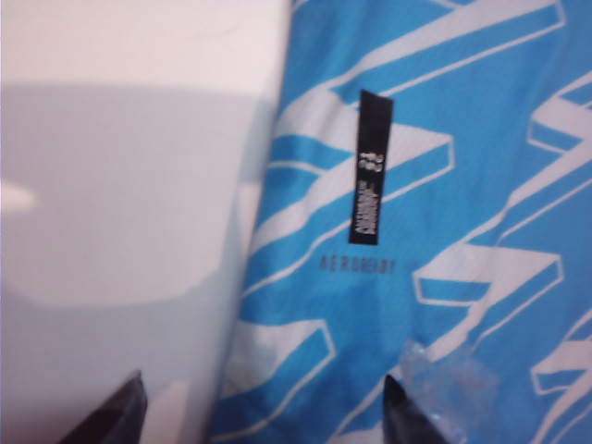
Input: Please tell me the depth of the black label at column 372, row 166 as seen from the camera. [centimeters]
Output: Around 14 cm
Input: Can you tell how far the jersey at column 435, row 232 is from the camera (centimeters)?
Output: Around 16 cm
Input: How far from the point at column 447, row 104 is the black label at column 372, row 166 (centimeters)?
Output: Around 4 cm
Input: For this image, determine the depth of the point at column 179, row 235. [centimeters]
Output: Around 12 cm
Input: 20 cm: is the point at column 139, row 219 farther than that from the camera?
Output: Nope
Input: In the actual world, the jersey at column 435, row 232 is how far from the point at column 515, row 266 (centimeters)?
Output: Around 5 cm
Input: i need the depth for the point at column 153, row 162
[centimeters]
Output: Around 12 cm
